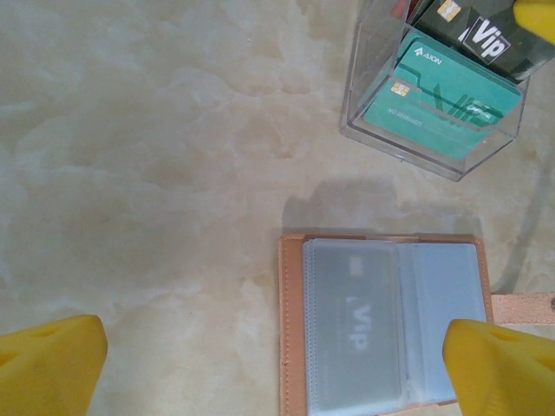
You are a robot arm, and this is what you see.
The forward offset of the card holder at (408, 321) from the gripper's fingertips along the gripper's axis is 8.7 cm.
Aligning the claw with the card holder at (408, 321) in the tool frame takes 8.1 cm to the right and 7.8 cm down.
